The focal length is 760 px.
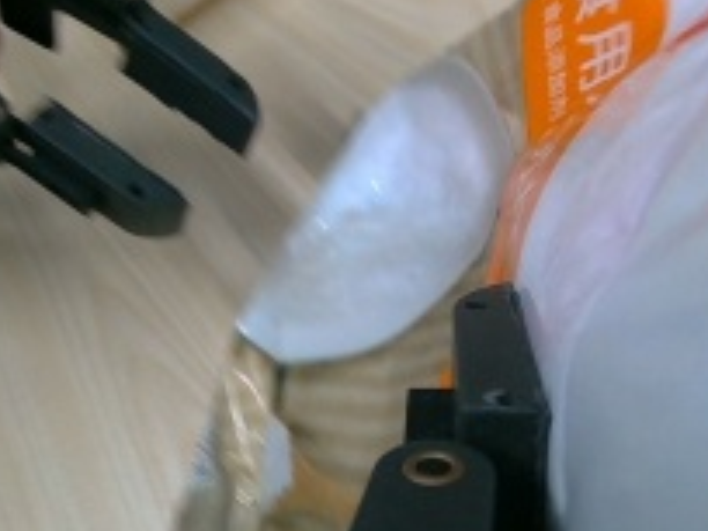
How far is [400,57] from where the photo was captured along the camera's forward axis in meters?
0.288

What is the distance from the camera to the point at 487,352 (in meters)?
0.091

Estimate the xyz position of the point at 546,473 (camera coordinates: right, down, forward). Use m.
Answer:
(0.021, 0.022, 0.078)

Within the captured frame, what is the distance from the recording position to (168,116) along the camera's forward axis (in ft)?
1.070

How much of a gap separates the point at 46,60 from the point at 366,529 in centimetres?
38.5

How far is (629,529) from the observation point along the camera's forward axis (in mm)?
63

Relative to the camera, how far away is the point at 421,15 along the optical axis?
297mm

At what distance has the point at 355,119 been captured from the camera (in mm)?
278

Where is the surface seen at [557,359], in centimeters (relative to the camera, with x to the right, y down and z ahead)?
(2.3, 1.0, 8.2)

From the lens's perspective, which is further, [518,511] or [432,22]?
[432,22]

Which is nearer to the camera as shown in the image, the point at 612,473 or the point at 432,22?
the point at 612,473

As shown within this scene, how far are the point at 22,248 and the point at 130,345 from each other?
3.34 inches

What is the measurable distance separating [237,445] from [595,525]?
0.447ft

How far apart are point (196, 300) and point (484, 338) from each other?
17.9 centimetres

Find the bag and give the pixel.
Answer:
(675, 220)

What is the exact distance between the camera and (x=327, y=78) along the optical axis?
11.76 inches

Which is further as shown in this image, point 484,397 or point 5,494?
point 5,494

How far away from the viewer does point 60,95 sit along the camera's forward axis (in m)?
0.372
